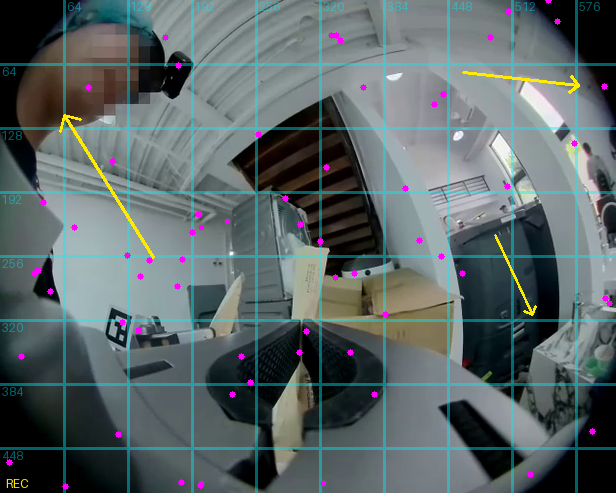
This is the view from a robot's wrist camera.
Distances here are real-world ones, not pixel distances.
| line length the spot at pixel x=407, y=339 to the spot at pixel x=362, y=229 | 1.91 meters |
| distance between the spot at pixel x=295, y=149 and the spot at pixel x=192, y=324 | 2.57 meters |
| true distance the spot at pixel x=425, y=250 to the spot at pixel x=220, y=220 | 3.05 meters |
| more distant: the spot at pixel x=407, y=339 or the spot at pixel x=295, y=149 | the spot at pixel x=295, y=149 |
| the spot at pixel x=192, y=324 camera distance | 1.53 meters |
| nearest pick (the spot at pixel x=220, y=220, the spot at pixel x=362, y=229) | the spot at pixel x=362, y=229 |
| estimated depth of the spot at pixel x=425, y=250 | 0.56 meters |
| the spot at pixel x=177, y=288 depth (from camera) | 1.63 meters |
